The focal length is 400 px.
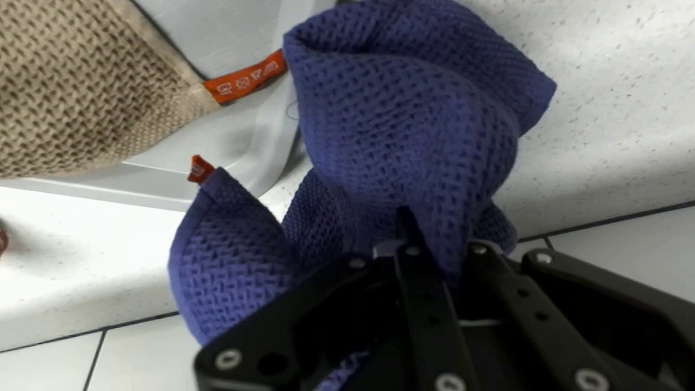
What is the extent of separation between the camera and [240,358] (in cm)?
8.4

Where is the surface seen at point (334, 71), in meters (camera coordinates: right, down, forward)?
(-0.006, -0.042, 0.141)

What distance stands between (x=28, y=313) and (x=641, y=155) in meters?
0.495

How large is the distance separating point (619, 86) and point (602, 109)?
0.016 meters

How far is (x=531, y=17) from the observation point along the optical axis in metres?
0.190

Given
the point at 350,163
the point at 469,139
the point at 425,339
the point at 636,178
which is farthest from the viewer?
the point at 636,178

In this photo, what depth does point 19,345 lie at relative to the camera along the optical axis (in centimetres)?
37.8

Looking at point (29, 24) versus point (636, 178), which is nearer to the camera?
point (29, 24)

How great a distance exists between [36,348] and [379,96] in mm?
431

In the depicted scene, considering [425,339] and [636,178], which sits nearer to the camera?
[425,339]

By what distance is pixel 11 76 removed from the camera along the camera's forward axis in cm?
16.4

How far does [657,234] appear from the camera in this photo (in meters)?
0.302

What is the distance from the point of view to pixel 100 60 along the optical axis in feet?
0.564

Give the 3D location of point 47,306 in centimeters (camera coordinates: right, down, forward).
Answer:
(-25.8, 9.8, 33.7)

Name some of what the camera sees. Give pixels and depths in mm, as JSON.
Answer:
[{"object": "gray tray", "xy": [222, 27], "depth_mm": 179}, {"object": "brown cloth", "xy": [71, 81], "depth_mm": 172}, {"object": "red tag", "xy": [244, 79], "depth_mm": 193}, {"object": "purple cloth", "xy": [402, 119], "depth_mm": 140}]

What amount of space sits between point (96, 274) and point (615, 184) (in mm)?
396

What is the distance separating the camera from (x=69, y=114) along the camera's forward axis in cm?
17.9

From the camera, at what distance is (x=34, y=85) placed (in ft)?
0.553
